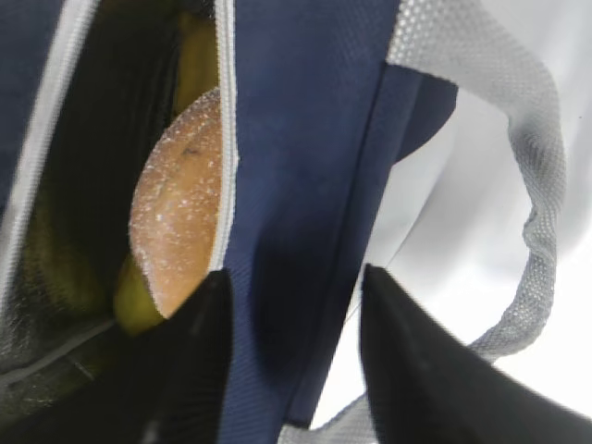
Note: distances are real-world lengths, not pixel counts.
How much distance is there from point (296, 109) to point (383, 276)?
4.5cm

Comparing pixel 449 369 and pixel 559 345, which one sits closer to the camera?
pixel 449 369

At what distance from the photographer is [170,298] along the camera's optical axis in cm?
15.5

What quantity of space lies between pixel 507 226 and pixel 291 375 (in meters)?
0.17

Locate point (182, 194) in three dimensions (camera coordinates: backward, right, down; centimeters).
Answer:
(-14.4, -3.7, -0.3)

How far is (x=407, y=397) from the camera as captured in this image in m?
0.08

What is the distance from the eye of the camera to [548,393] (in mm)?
226

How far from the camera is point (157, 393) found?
67mm

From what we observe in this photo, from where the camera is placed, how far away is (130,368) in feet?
0.25

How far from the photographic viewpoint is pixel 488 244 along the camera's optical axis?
0.790 ft

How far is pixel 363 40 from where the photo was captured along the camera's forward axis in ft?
0.30

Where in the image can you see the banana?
[140,300]

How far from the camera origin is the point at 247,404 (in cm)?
11.9

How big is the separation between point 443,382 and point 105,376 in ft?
0.17

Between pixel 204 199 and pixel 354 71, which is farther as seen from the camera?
pixel 204 199

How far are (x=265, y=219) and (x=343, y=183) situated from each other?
0.86 inches

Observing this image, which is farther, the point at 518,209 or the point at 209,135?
the point at 518,209

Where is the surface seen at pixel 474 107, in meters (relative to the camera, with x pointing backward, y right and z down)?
(-0.243, 0.094, -0.052)
